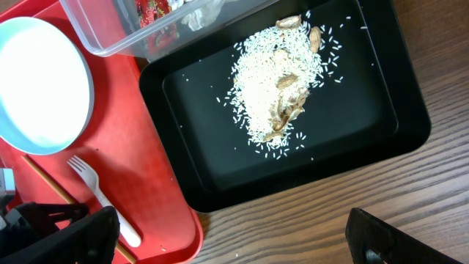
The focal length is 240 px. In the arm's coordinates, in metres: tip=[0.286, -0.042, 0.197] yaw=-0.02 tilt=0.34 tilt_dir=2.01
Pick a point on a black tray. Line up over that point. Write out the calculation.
Black tray: pixel (365, 125)
Going straight down, the gripper lands at: (258, 139)
Offset right in the image ≈ 0.122 m
Offset up in the image ≈ 0.021 m
Image right, in the arm's axes = (cos(yaw), sin(yaw)) = (cos(-0.02), sin(-0.02)) = (1.000, -0.020)
Image up, in the arm's axes = (-sin(yaw), cos(yaw)) = (0.020, 1.000)
Move = offset right × image right + offset up × image up = 0.122 × (1.000, -0.020) + 0.021 × (0.020, 1.000) = (0.122, 0.019) m
Target = tip + move = (0.286, -0.042) + (0.122, 0.019) = (0.408, -0.023) m
Length of the move = √(0.122² + 0.019²) = 0.123 m
Lined up before the move (within 0.02 m)? 0.123 ≥ 0.02, so no
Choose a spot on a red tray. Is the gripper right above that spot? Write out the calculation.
Red tray: pixel (118, 145)
Going straight down, the gripper lands at: (258, 139)
Offset right in the image ≈ -0.195 m
Offset up in the image ≈ -0.016 m
Image right, in the arm's axes = (cos(yaw), sin(yaw)) = (cos(-0.02), sin(-0.02)) = (1.000, -0.020)
Image up, in the arm's axes = (-sin(yaw), cos(yaw)) = (0.020, 1.000)
Move = offset right × image right + offset up × image up = -0.195 × (1.000, -0.020) + (-0.016) × (0.020, 1.000) = (-0.195, -0.012) m
Target = tip + move = (0.286, -0.042) + (-0.195, -0.012) = (0.091, -0.054) m
Length of the move = √((-0.195)² + (-0.012)²) = 0.195 m
Lined up (within 0.02 m)? 0.195 ≥ 0.02, so no
